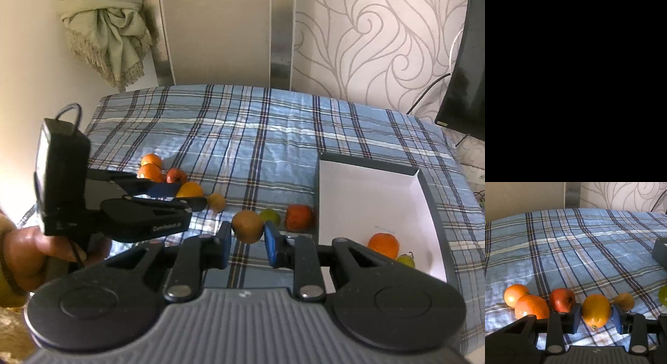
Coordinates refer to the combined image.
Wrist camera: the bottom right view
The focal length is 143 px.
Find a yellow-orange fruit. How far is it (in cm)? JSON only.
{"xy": [596, 312], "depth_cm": 14.0}
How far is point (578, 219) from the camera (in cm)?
34.2
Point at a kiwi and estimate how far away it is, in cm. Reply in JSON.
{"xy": [625, 301], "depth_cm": 16.7}
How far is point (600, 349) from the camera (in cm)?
6.1
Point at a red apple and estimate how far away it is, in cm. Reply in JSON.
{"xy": [562, 300], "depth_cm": 14.8}
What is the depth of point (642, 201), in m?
0.606
